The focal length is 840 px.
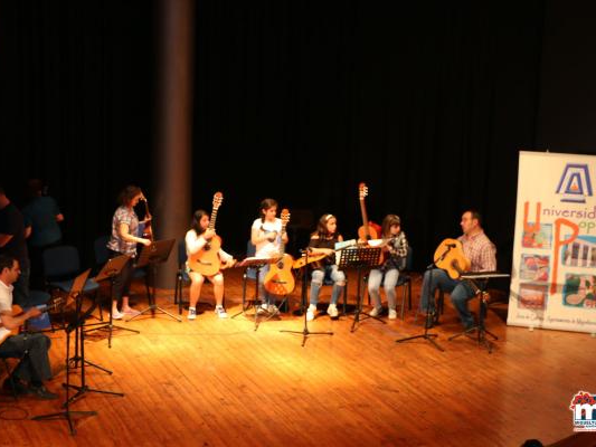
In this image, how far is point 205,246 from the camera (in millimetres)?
8731

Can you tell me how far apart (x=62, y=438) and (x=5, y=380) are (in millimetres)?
1134

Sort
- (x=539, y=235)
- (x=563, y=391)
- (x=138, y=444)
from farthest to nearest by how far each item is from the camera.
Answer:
(x=539, y=235) → (x=563, y=391) → (x=138, y=444)

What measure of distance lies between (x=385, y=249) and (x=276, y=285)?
121 centimetres

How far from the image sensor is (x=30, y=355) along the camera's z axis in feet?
21.1

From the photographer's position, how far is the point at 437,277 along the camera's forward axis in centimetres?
869

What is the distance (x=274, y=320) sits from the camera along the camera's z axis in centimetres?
886

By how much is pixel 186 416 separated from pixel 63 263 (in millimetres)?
2784

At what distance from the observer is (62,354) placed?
24.6ft

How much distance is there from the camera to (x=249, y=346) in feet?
26.0

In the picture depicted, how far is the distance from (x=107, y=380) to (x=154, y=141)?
3.82m

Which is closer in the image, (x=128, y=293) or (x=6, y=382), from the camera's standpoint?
(x=6, y=382)

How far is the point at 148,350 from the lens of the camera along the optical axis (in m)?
7.72

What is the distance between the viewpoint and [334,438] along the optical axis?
5.89 m

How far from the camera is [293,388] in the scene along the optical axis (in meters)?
6.84

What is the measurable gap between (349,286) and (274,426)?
4.57 m

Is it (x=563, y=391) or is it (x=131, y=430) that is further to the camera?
(x=563, y=391)

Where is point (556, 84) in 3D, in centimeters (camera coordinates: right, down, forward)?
(306, -165, 1004)

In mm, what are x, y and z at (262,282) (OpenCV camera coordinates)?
(-384, 630, 9043)

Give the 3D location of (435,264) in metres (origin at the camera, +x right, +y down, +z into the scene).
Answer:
(1.38, 0.41, 8.48)

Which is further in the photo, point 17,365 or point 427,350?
point 427,350

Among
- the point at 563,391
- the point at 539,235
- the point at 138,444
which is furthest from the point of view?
the point at 539,235

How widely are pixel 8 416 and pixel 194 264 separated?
3012 mm
